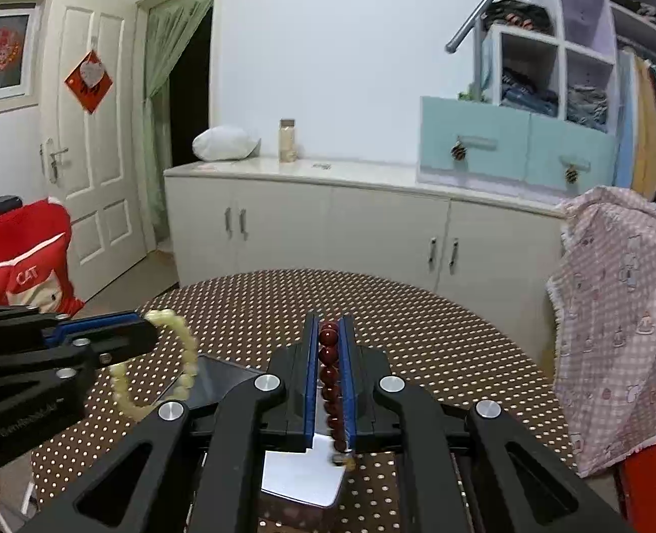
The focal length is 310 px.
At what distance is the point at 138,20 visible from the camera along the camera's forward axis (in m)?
1.38

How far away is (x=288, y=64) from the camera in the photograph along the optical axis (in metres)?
1.27

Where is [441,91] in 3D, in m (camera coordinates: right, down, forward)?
(0.488, -0.739, 1.112)

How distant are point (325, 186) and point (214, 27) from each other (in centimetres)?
127.7

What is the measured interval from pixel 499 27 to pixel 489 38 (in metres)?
0.06

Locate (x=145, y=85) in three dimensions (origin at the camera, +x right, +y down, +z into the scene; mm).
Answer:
(-1332, -1293, 1698)

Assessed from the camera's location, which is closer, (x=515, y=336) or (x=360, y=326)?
(x=360, y=326)

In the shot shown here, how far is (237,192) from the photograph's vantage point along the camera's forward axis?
3.595 feet

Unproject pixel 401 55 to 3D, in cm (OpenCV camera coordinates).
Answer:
(32.3, -90.4, 109.6)

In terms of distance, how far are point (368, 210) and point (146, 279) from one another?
1609 mm

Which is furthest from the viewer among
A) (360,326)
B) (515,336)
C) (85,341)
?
(515,336)

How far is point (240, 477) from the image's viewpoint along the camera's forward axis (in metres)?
0.05

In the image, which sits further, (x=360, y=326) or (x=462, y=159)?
(x=462, y=159)

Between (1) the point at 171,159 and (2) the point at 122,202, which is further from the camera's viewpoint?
(1) the point at 171,159

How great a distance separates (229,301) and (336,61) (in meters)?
1.25

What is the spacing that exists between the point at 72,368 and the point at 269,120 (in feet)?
5.11

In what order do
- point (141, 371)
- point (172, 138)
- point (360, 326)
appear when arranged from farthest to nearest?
point (172, 138) > point (360, 326) > point (141, 371)

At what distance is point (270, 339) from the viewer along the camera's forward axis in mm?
366

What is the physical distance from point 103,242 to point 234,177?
1.28m

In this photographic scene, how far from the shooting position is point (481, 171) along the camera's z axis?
0.89 m

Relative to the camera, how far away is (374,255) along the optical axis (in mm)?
1024

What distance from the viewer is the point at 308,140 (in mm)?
1401

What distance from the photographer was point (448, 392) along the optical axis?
0.29 m
